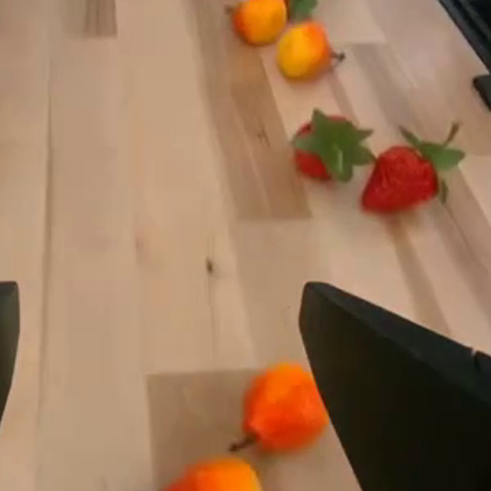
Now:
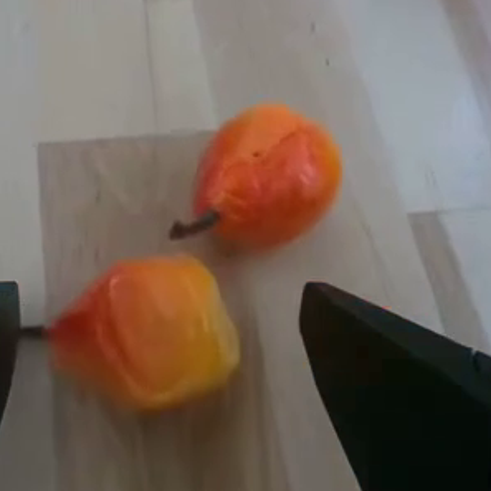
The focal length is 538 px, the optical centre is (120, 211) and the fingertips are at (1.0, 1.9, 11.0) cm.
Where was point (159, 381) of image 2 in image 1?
out of view
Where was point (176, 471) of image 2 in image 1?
out of view
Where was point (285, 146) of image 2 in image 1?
[293, 394]
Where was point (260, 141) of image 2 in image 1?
[279, 390]
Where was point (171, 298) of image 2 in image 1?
[233, 490]
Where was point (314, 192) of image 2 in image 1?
[312, 422]
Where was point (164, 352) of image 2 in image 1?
out of view
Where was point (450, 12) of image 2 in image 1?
[410, 282]
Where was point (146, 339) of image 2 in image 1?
out of view
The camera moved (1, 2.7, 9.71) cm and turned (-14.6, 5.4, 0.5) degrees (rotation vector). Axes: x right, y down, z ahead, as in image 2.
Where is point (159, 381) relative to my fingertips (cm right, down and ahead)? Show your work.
Match in image 1: out of view, so can't triangulate
Estimated depth ~ 9.0 cm
Right of the camera = (x - centre x) * depth / focal length = (159 - 120) * 9.0 / 538 = 0.7 cm
Down from the camera = (y - centre y) * depth / focal length = (381 - 211) * 9.0 / 538 = 2.8 cm
From the fingertips = (right, down, depth) - fingertips = (0.7, 2.8, 9.0) - (1.0, 1.9, 11.0) = (-0.3, 0.9, -2.0) cm
Between the fingers? yes
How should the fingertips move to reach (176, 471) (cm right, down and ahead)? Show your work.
Match in image 1: out of view, so can't triangulate
Estimated depth ~ 10.7 cm
Right of the camera = (x - centre x) * depth / focal length = (176 - 120) * 10.7 / 538 = 1.1 cm
Down from the camera = (y - centre y) * depth / focal length = (471 - 211) * 10.7 / 538 = 5.2 cm
From the fingertips = (right, down, depth) - fingertips = (1.1, 5.2, 10.7) - (1.0, 1.9, 11.0) = (0.1, 3.3, -0.3) cm
Between the fingers? no
